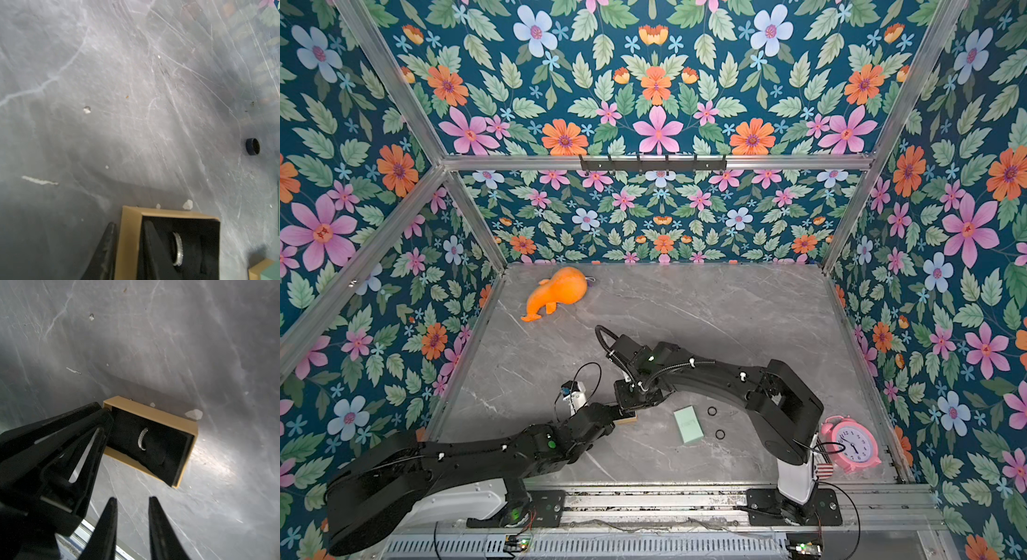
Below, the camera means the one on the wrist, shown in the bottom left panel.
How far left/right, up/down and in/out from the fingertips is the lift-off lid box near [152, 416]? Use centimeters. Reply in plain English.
Roughly 1.9 cm right, 3.0 cm up and 5.4 cm forward.
